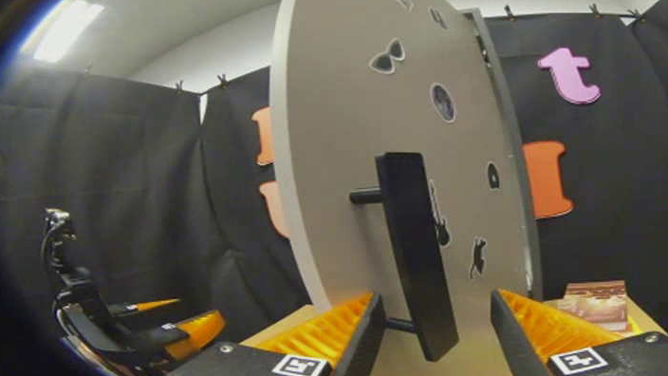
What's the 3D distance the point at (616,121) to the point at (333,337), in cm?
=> Roughly 94.8 centimetres.
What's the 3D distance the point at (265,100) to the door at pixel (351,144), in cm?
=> Roughly 101.1 centimetres.
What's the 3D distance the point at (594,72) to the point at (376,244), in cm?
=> Roughly 93.5 centimetres.
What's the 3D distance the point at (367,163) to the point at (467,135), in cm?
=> Roughly 15.8 centimetres.
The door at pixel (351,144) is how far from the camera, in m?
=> It's 0.167 metres away.
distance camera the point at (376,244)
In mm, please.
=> Depth: 165 millimetres.
